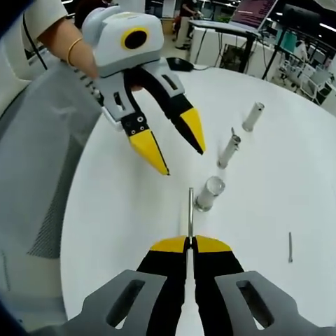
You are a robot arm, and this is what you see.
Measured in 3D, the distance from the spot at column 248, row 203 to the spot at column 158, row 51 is 23 centimetres.
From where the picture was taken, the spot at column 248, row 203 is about 19 centimetres away.
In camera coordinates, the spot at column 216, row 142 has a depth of 24 centimetres.
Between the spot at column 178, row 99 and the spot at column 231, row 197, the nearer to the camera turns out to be the spot at column 178, row 99.
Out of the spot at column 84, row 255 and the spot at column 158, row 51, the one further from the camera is the spot at column 84, row 255.
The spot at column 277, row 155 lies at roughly 23 centimetres from the camera.
